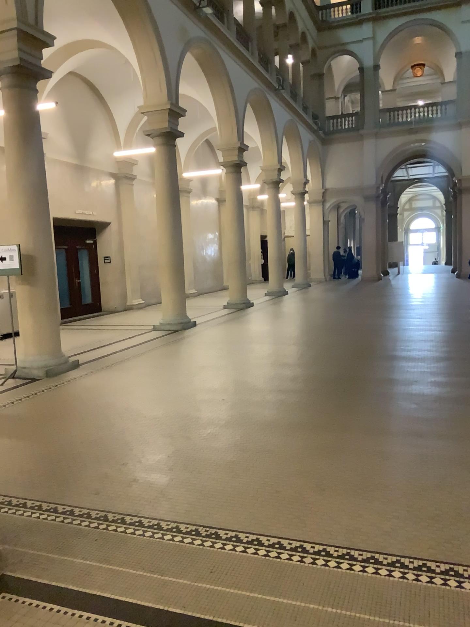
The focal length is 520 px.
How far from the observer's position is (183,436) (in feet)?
14.7

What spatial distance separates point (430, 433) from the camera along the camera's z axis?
4223 millimetres

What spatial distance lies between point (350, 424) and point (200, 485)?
1640 mm

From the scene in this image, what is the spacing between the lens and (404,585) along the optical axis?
2410 mm

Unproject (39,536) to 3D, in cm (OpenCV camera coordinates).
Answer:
(-111, 131, 297)

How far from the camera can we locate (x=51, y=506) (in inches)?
130

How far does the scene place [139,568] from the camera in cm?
262

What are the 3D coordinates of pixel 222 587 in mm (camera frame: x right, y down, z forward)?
(-52, 1316, 2434)

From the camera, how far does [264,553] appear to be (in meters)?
2.70

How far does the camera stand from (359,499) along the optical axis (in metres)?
3.24

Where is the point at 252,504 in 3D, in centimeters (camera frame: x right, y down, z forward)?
(11, 123, 324)

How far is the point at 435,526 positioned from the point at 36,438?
328cm

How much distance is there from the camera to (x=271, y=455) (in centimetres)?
399

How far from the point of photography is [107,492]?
3.47 m
